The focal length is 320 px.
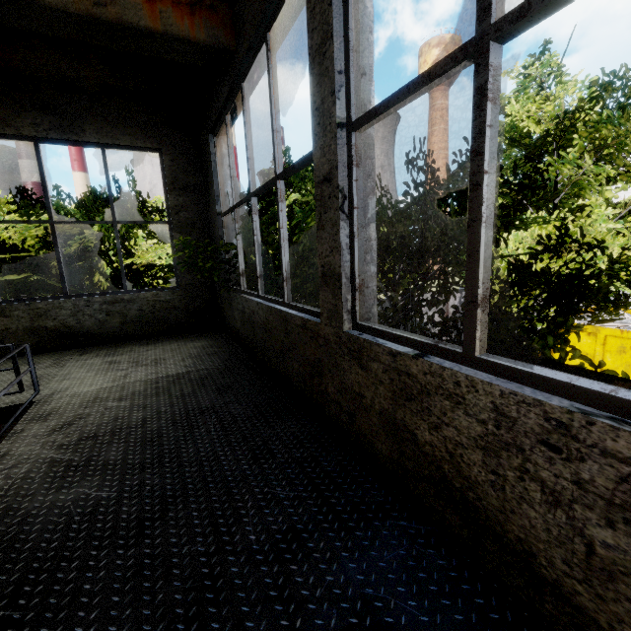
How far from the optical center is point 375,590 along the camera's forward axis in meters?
1.39

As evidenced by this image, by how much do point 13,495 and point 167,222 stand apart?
5.17 m

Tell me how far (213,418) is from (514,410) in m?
2.53

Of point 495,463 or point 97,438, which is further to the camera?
point 97,438

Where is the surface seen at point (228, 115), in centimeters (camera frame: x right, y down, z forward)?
(-126, -287, 454)

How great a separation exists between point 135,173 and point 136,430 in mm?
82014

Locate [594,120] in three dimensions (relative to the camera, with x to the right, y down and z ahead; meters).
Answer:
(5.71, -3.99, 6.47)

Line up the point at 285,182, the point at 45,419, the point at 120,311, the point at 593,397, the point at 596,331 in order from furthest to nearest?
the point at 285,182 → the point at 596,331 → the point at 120,311 → the point at 45,419 → the point at 593,397

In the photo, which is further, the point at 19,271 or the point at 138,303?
the point at 19,271

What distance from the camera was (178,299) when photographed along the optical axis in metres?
6.41

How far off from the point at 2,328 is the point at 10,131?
3.14 metres

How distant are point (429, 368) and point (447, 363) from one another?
0.09 meters

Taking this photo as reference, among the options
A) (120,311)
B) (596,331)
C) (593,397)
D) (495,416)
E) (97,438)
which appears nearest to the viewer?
(593,397)

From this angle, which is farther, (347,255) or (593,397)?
(347,255)

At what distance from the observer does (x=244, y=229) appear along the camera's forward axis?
484 cm

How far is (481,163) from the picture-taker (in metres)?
1.27

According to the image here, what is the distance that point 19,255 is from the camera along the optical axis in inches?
365

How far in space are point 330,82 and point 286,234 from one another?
1.48 meters

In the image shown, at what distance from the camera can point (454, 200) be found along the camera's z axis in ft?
17.4

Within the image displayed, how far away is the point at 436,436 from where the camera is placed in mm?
1583

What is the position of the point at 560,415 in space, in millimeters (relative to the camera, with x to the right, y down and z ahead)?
(827, 338, 1064)

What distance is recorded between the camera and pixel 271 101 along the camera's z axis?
3021 mm

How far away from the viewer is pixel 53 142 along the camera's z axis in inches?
207
